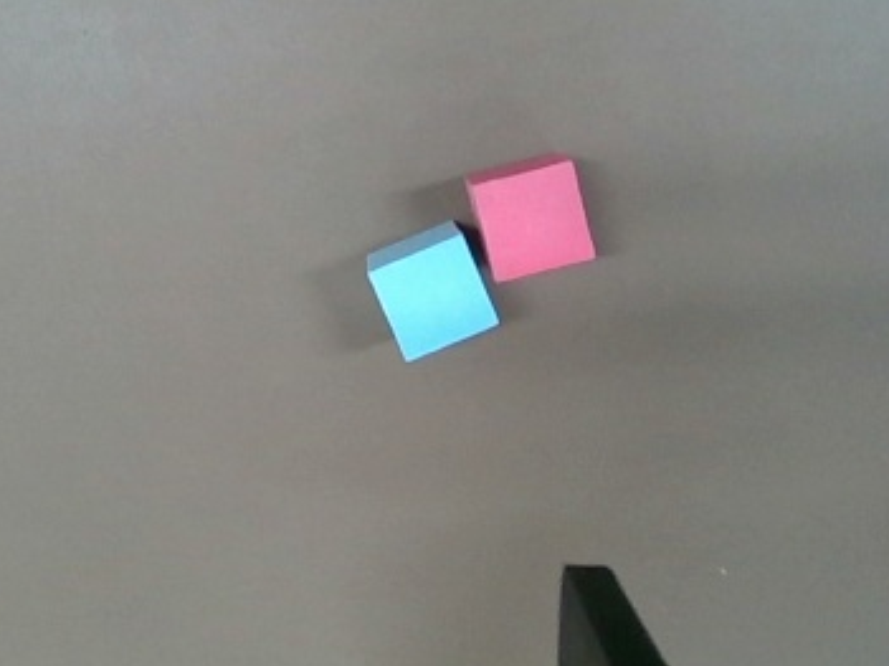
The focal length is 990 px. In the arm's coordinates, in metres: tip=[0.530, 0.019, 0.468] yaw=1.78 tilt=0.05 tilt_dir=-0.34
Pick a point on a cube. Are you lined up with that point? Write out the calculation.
Cube: pixel (429, 284)
Spot straight below the gripper: (335, 252)
Gap right in the picture ≈ 0.057 m
Gap up in the picture ≈ -0.013 m
Picture right, in the arm's axes = (cos(yaw), sin(yaw)) = (cos(1.78), sin(1.78)) = (-0.208, 0.978)
Picture up, in the arm's axes = (-sin(yaw), cos(yaw)) = (-0.978, -0.208)
Move = gap right × picture right + gap up × picture up = 0.057 × (-0.208, 0.978) + (-0.013) × (-0.978, -0.208) = (0.001, 0.058) m
Goal = tip + move = (0.530, 0.019) + (0.001, 0.058) = (0.531, 0.077) m
Length of the move = √(0.001² + 0.058²) = 0.058 m
Lined up (within 0.02 m)? 0.058 ≥ 0.02, so no
